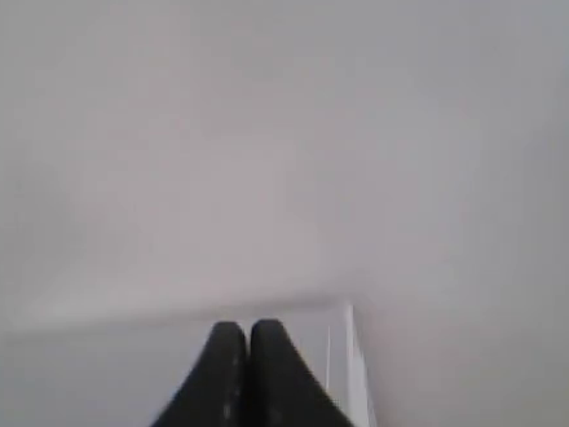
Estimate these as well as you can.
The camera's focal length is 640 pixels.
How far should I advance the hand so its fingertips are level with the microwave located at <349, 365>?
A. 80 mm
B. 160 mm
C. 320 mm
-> C
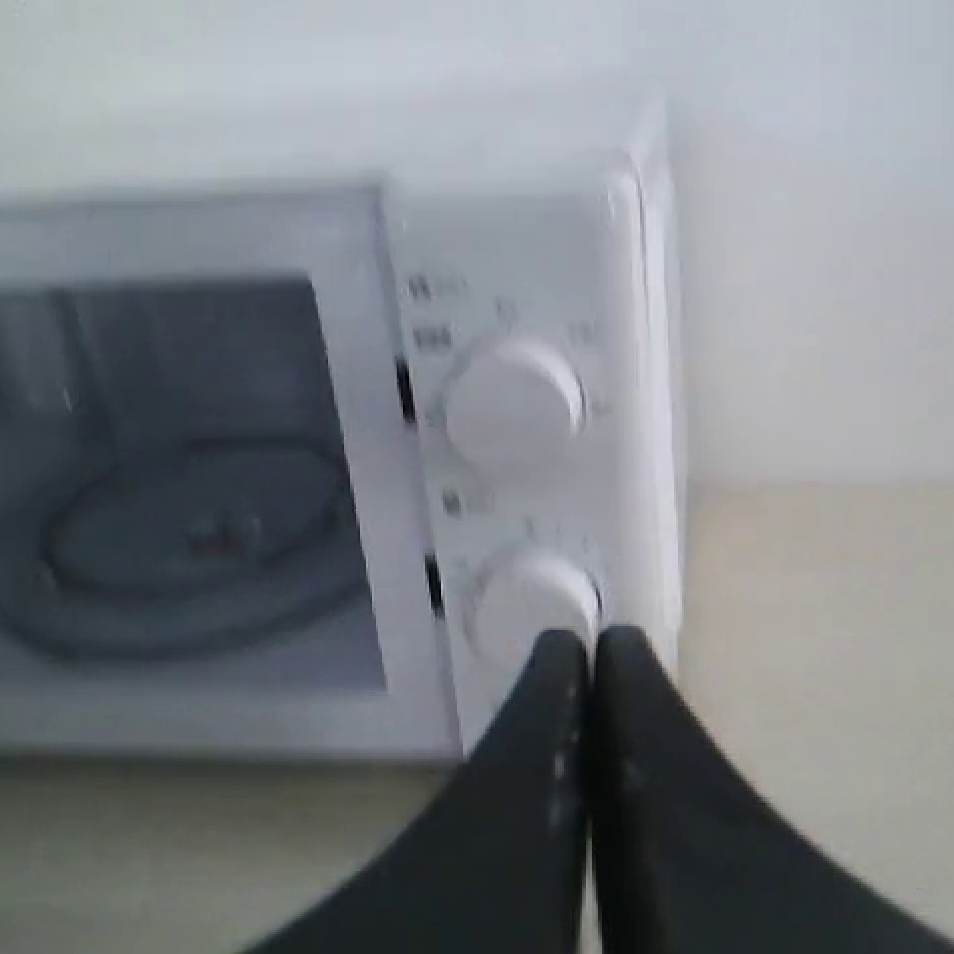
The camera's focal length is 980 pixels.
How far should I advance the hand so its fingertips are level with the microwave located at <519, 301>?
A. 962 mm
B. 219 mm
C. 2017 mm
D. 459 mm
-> B
